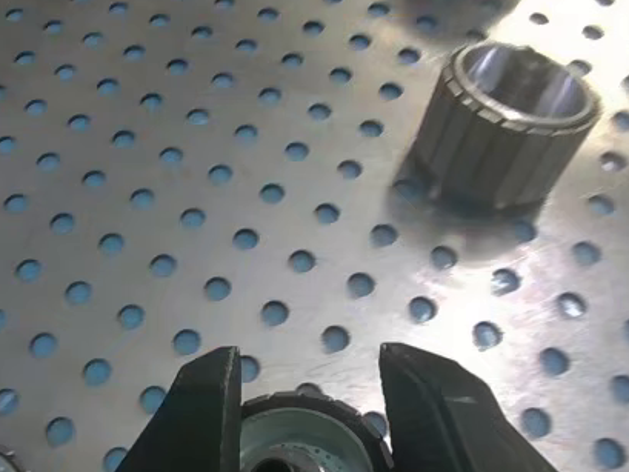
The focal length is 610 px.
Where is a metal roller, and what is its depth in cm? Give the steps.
Location: (509, 117)
Endpoints: (477, 205), (536, 52)
Span in pixels = √((536 - 477)² + (205 - 52)²) = 164 px
Actual span ≈ 3.6 cm
Distance from the camera = focal length · actual span / span in pixels = 610 · 3.6 / 164 = 13.4 cm
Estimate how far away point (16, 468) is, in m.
0.109
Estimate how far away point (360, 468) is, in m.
0.094
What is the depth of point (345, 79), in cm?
17.2
